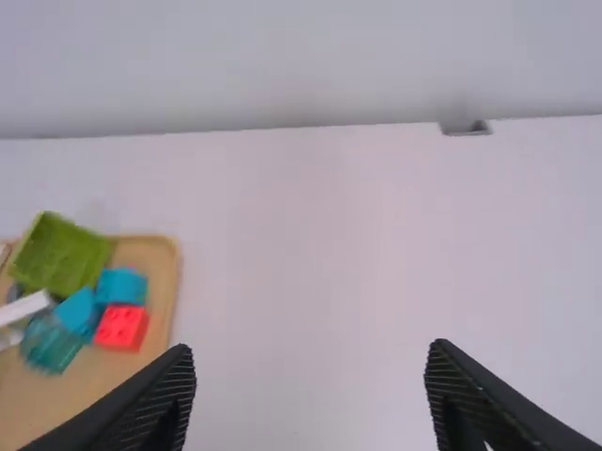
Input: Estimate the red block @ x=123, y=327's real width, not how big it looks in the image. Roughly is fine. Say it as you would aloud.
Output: four centimetres
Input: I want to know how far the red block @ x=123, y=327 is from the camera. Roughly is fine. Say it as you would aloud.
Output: twenty-nine centimetres
